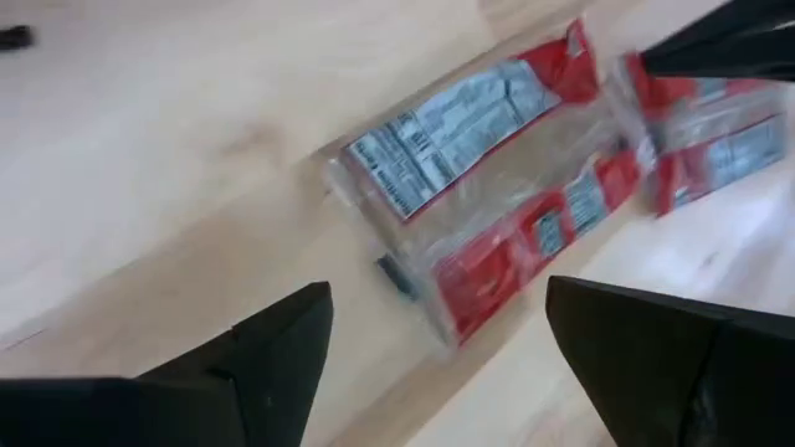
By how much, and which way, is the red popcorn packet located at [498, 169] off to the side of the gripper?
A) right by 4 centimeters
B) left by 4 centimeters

A)

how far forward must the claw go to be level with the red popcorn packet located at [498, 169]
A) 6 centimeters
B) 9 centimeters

B)

